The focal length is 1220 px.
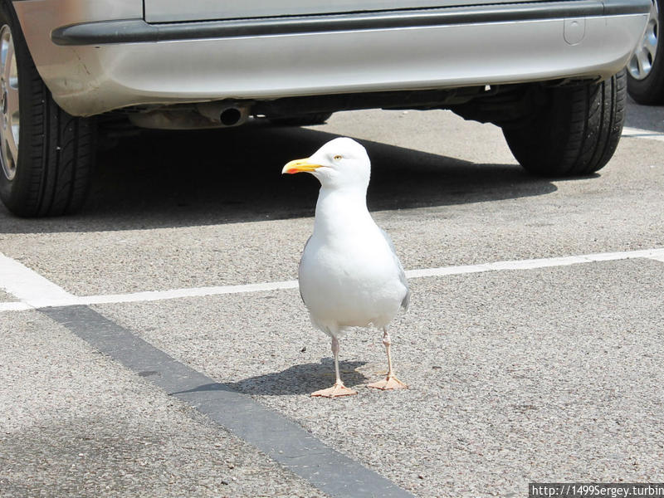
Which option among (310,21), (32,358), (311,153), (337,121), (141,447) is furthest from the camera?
(337,121)

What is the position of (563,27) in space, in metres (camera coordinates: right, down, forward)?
(1.00, -0.95, 5.27)

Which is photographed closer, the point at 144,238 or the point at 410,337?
the point at 410,337

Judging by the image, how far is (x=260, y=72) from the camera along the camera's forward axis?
4.95 metres

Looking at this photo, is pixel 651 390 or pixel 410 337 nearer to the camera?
pixel 651 390

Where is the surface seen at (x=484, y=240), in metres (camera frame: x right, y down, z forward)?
(0.60, -0.03, 4.81)

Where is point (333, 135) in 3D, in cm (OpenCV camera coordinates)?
(1, -77, 830)

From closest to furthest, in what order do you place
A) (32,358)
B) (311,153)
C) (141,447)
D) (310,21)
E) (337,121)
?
(141,447), (32,358), (310,21), (311,153), (337,121)

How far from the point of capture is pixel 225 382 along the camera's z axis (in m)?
3.24

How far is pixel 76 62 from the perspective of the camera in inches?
194

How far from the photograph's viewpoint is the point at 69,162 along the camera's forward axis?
5316 mm

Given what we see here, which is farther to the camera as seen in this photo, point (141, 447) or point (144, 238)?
point (144, 238)

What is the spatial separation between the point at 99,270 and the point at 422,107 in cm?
197

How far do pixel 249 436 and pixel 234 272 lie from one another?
1645 millimetres

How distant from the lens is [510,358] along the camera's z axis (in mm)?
3355

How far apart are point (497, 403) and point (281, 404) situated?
0.54m

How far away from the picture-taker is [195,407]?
303 cm

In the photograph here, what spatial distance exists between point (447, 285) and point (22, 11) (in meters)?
2.26

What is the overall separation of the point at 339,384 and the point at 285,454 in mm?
462

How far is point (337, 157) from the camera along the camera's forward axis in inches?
123

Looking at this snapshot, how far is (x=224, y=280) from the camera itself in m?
4.32

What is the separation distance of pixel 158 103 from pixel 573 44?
1.82 metres

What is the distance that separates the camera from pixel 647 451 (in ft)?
8.69
